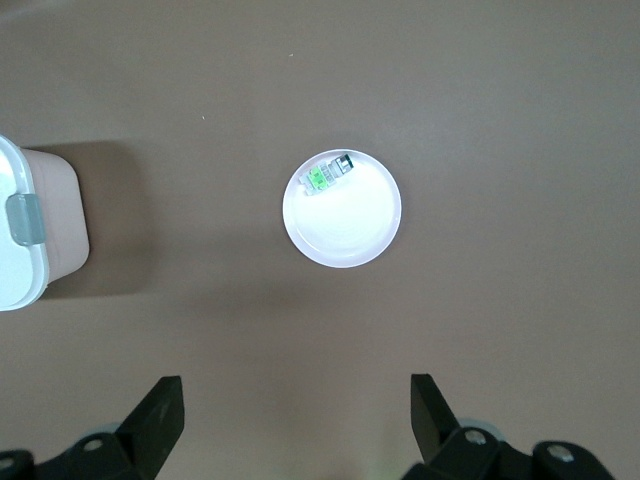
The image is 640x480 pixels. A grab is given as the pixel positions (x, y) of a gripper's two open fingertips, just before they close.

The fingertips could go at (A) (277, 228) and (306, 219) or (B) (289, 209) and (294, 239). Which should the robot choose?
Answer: A

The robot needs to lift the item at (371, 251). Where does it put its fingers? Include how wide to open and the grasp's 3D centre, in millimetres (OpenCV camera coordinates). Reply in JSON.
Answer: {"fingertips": [[278, 207], [301, 208]], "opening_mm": 37, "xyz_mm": [-52, -54, 622]}

